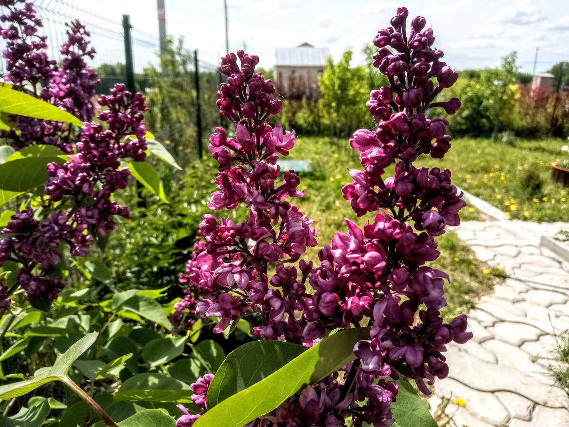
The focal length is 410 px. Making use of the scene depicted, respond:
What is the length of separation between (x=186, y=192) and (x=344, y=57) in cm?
899

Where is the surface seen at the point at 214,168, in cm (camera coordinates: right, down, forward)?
(-112, -72, 654)

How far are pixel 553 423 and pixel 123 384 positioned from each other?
247 cm

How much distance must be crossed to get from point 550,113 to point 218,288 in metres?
17.0

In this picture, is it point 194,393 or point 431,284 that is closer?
point 431,284

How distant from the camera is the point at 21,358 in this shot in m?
2.03

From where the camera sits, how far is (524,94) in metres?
16.1

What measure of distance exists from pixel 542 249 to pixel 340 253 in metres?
5.40

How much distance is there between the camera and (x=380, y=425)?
63 centimetres

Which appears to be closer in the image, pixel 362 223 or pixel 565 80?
pixel 362 223

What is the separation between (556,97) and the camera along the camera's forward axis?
15.2m

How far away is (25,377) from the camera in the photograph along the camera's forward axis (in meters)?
1.95

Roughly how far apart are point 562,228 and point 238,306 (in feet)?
20.0

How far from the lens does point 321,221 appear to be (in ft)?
18.4

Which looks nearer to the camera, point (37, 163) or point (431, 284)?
point (431, 284)

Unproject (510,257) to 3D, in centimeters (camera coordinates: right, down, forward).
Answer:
(261, 51, 474)

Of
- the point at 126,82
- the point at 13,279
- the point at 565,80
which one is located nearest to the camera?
the point at 13,279

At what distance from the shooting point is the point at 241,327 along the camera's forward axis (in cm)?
183

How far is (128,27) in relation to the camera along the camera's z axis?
468 centimetres

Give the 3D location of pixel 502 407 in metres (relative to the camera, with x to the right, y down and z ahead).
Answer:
(1.33, 1.18, 2.50)

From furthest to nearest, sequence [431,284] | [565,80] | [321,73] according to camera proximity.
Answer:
[321,73], [565,80], [431,284]

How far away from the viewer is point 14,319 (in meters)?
1.39

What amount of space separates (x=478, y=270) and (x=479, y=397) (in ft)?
6.80
